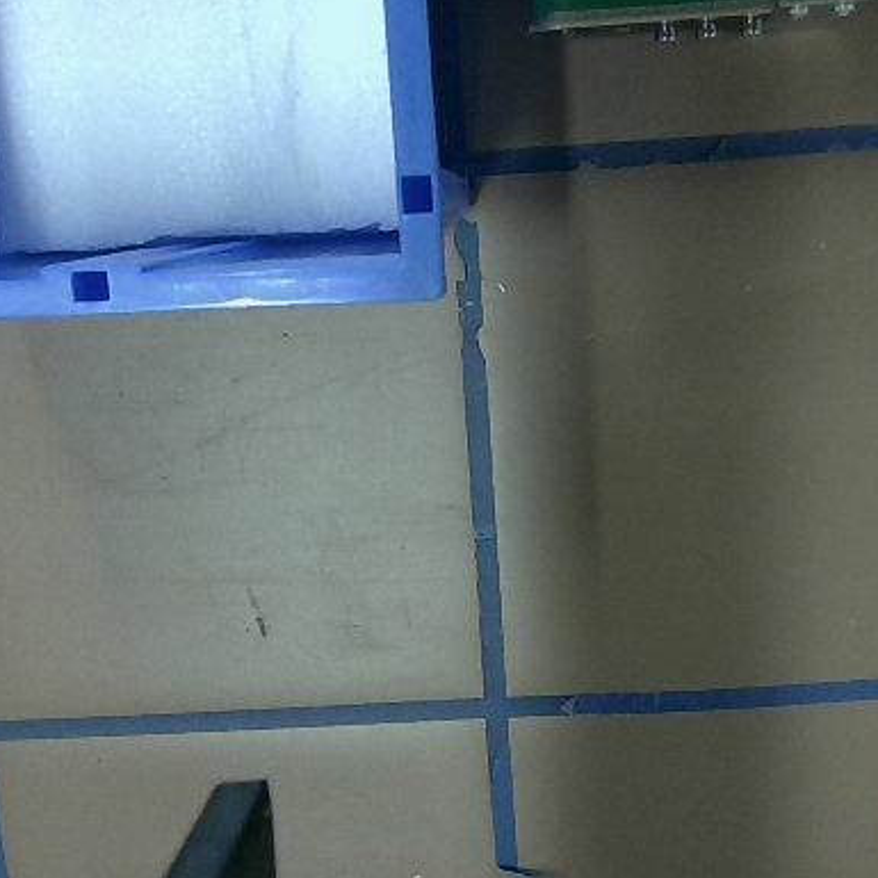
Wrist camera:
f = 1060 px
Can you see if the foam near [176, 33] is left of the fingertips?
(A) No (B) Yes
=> B
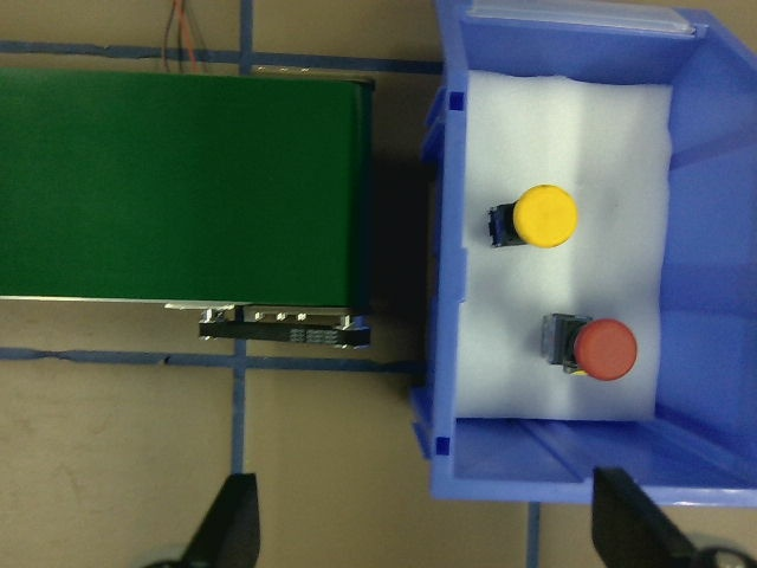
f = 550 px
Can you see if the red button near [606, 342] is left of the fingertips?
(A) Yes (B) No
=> B
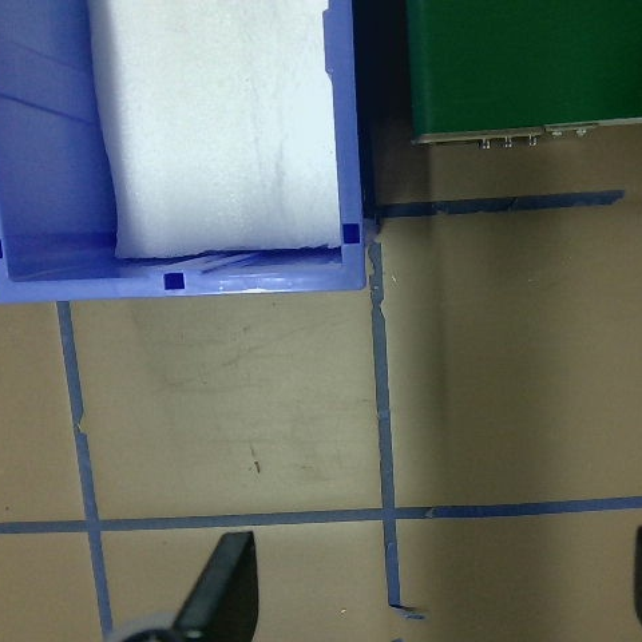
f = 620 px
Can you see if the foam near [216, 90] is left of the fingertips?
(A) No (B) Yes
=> B
